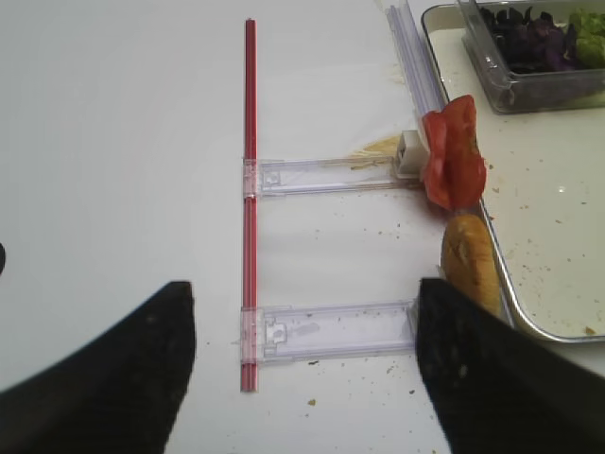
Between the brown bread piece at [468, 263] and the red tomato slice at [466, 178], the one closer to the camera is the brown bread piece.
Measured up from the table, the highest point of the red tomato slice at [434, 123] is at 0.051 meters.
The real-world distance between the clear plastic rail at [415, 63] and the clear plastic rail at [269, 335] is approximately 0.320 meters.
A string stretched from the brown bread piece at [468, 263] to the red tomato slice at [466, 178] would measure 0.097 meters.
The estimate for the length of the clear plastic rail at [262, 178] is 0.150 meters.
